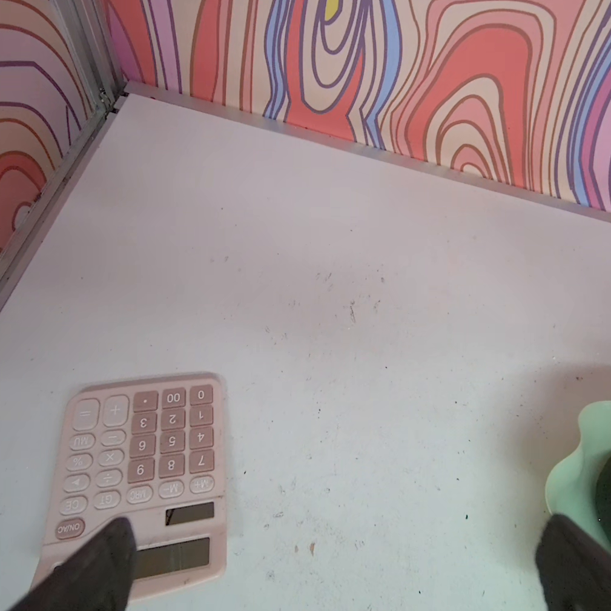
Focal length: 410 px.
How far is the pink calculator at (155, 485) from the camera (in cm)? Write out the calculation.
Physical size ≈ 12.0 cm
Endpoints: (53, 487), (225, 485)
Size in the image = √((225 - 53)² + (487 - 485)²) = 172 px
Depth = focal length × physical size / size in the image = 410 × 12.0 / 172 = 28.6 cm
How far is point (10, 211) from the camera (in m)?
0.429
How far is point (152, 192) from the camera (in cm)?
43.6
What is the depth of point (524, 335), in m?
0.435
